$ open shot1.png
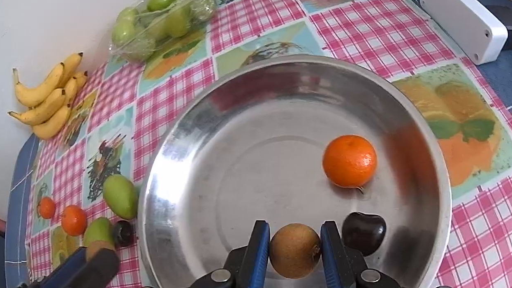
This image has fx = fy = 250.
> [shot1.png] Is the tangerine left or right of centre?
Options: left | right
right
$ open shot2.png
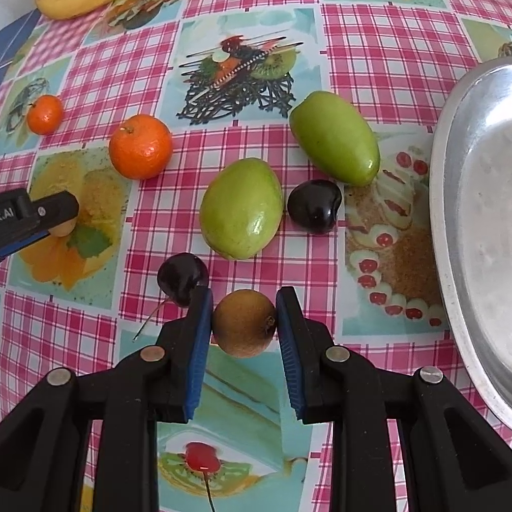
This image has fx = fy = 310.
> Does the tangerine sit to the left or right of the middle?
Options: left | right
left
